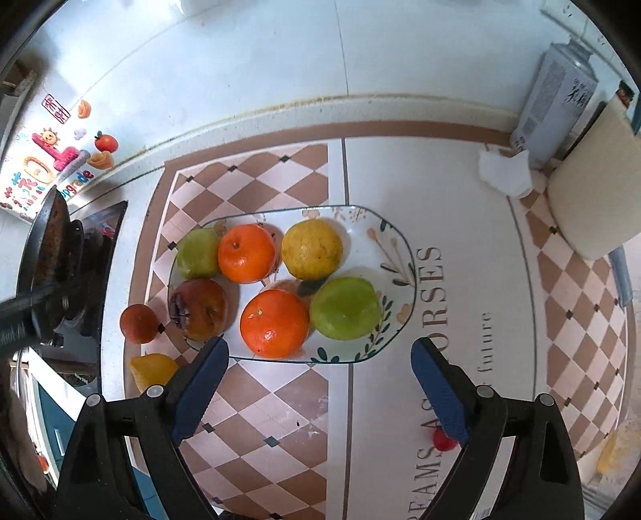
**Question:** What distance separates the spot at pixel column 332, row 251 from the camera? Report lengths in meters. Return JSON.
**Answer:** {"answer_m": 0.217}

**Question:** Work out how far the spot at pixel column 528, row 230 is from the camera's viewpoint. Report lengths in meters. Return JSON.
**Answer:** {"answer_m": 0.232}

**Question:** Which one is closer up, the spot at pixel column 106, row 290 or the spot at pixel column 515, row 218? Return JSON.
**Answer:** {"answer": "spot at pixel column 515, row 218"}

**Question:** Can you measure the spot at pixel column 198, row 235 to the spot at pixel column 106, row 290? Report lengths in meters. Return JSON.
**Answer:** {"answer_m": 0.272}

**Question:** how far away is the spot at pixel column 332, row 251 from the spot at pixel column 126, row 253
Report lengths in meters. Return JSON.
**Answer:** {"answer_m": 0.360}

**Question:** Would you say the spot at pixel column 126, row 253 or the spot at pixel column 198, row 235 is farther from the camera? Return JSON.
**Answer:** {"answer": "spot at pixel column 126, row 253"}

